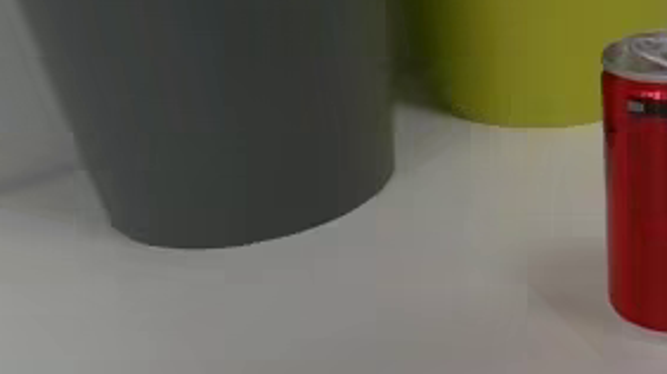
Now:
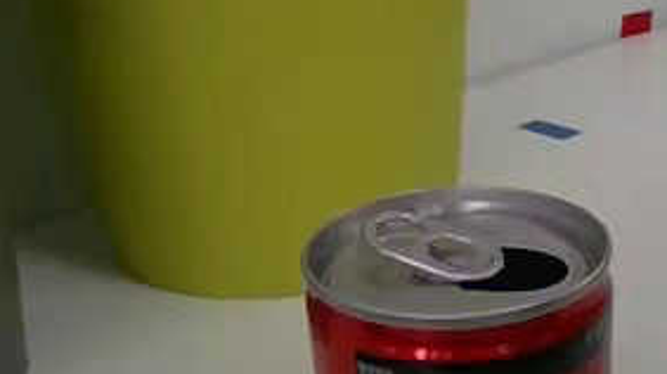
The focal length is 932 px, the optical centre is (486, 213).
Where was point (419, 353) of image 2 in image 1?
[657, 96]
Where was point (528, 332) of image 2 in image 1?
out of view
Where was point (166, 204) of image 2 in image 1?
[481, 61]
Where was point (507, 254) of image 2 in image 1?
out of view
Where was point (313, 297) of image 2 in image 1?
[606, 71]
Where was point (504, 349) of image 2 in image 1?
out of view
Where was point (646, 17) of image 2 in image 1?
out of view
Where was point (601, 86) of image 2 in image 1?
out of view
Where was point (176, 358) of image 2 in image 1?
[489, 157]
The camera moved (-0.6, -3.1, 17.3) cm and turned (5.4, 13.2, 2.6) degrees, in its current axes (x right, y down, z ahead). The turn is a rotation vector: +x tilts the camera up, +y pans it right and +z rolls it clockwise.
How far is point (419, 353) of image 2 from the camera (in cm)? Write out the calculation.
Match in image 1: (657, 96)
Lens distortion: small
Without the rotation = (657, 96) rotated by (-5.4, -13.2, -2.6) degrees = (436, 183)
Disparity in y = 183 - 353 = -170 px
Pixels from centre = 183 - 213 = -30 px
Depth = (focal length · move down - pixels from centre · move ahead) / disparity = (932 · (-3.1) - (-30) · 17.3) / (-170) = (-2889.2 - (-519)) / (-170) = -2370.2 / (-170) = 13.9 cm
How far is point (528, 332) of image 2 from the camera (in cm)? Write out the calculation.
Match in image 1: out of view, so can't triangulate
Depth ≈ 14.0 cm
